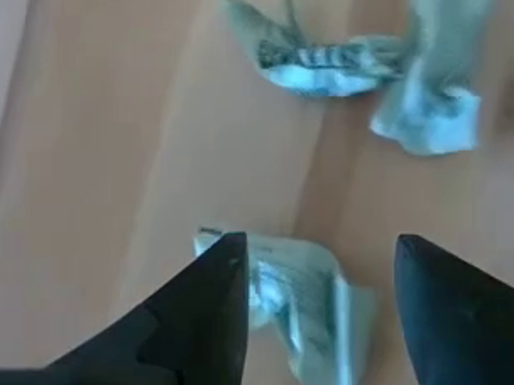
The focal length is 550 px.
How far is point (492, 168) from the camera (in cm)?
14.3
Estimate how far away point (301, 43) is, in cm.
14.6
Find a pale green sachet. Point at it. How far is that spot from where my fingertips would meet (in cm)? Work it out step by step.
Where the fingertips would meet: pixel (324, 257), depth ≈ 11.0 cm
Pale green sachet: pixel (320, 70), depth ≈ 14.0 cm
Ahead = object depth - fingertip depth = 14.0 - 11.0 = 3.0 cm
Right of the fingertips ≈ 0.2 cm
Down from the fingertips ≈ -4.2 cm
Total distance = sqrt(ahead^2 + right^2 + down^2) = sqrt(3.0^2 + 0.2^2 + (-4.2)^2) = 5.2 cm
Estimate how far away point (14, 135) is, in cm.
16.3
